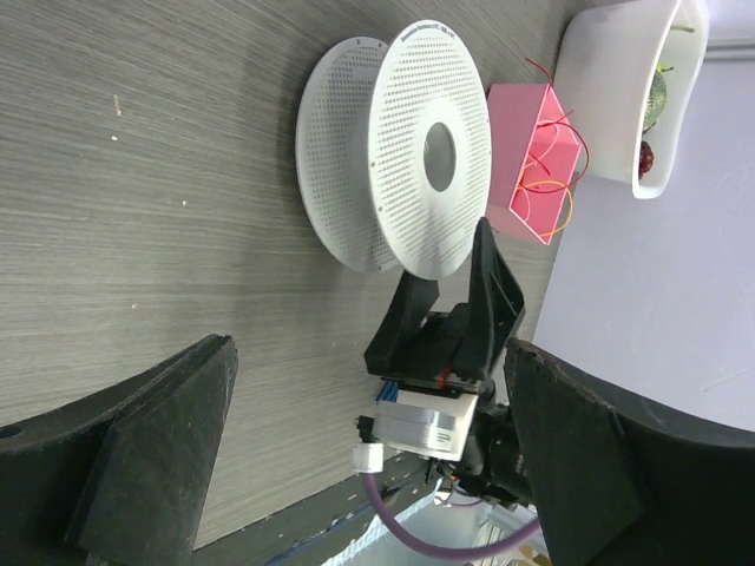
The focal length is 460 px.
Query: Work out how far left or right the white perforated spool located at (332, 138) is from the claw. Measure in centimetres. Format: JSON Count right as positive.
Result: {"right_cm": -3.0}
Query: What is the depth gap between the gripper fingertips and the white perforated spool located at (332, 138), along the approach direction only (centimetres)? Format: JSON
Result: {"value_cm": 23.0}
